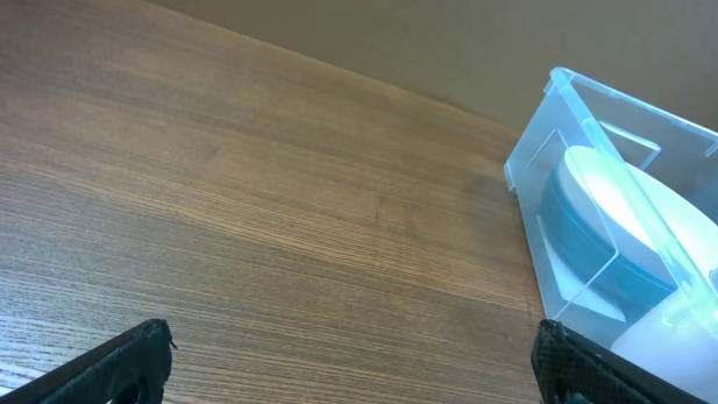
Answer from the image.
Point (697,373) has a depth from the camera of 22.5 centimetres.
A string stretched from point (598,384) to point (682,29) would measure 66.4 centimetres.
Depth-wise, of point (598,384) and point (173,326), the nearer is point (598,384).
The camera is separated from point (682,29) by 52.4 centimetres.
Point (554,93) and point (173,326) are 44.3 centimetres apart.
